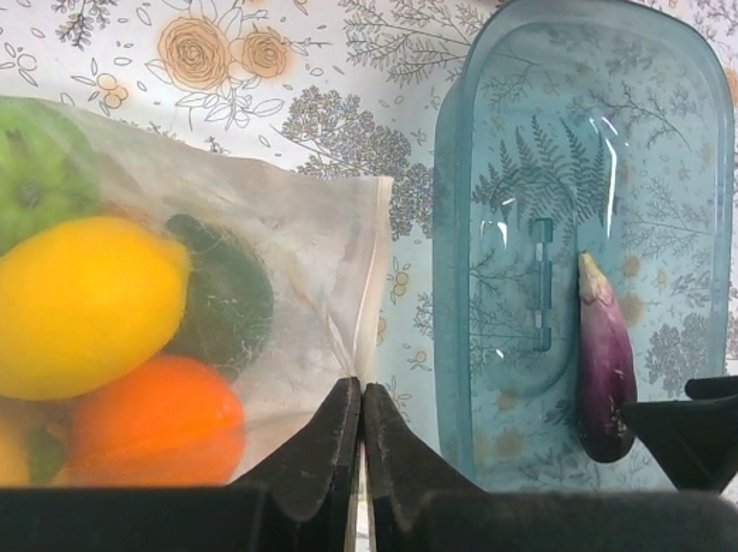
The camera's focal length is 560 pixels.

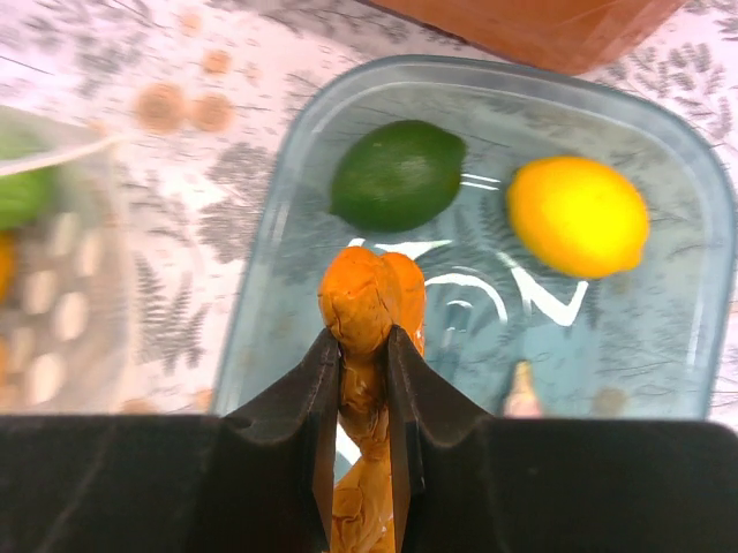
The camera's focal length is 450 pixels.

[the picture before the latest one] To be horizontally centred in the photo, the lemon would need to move right.
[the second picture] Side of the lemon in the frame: right.
